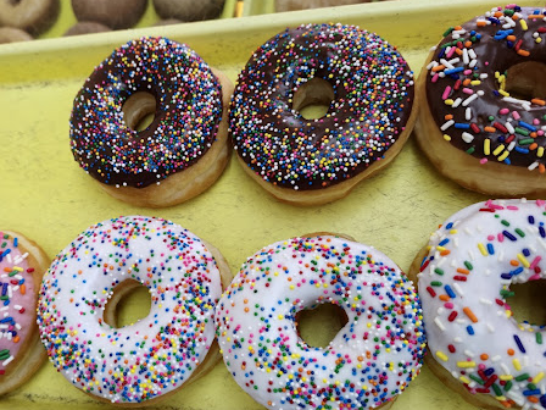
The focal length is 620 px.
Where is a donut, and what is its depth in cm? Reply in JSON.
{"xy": [338, 365], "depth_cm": 27.5}
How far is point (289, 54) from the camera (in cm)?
31.2
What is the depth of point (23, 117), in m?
0.403
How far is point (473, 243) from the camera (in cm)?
27.3
